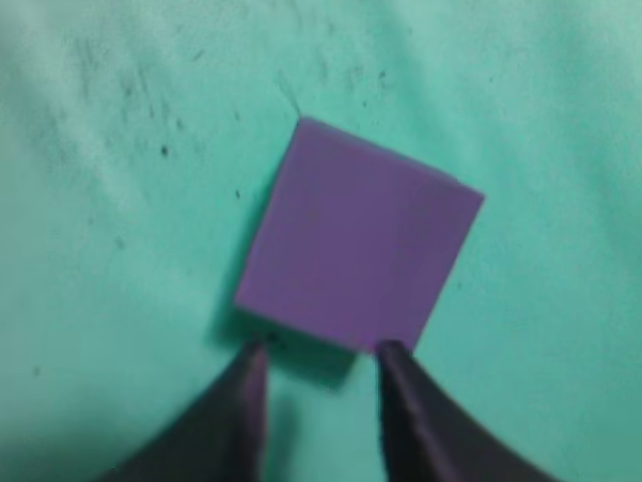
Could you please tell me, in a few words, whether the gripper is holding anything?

No, it isn't.

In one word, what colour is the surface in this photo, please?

Green

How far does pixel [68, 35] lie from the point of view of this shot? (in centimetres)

19.4

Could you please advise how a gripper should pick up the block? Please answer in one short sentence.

Align the fingers with two opposite sides of the block, then close them gently.

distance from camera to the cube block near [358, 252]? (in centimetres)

15.1

